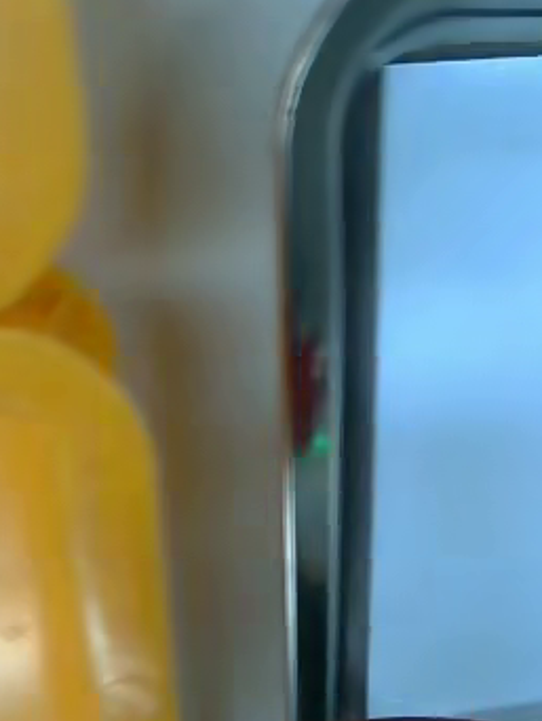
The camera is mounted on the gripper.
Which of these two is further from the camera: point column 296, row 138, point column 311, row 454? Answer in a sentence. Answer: Point column 311, row 454 lies farther out.
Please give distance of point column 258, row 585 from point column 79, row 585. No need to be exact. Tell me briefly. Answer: About 10 cm.
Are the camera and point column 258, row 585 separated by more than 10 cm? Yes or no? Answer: yes
